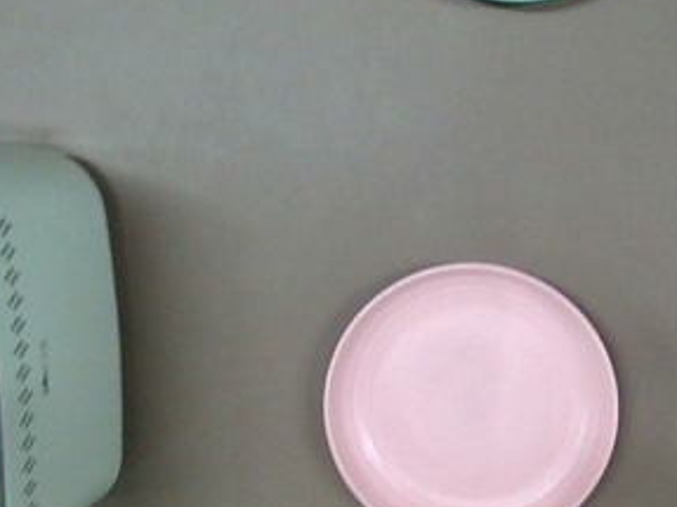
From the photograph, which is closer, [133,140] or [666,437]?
[666,437]

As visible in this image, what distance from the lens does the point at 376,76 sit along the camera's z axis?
62.8 cm

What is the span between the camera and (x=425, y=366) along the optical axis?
632 mm

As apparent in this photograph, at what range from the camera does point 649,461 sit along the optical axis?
1.996 feet

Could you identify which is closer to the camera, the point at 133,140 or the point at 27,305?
the point at 27,305

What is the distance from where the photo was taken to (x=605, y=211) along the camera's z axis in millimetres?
605

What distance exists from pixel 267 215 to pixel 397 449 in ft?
0.61

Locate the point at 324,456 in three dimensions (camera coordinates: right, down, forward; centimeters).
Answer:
(-1.0, 14.5, 65.2)

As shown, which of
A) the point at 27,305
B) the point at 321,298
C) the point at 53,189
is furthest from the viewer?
the point at 321,298

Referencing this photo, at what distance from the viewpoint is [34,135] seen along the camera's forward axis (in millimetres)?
674

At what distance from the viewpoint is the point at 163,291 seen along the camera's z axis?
665 millimetres

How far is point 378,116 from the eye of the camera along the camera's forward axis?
0.63 metres

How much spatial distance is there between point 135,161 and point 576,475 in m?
0.37

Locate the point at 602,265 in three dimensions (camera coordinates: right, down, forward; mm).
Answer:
(179, 7, 607)

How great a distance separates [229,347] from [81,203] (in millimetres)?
135

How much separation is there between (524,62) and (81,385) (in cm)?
35.4

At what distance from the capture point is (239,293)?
656 mm

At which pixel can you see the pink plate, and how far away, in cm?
[468,409], 62.8 cm
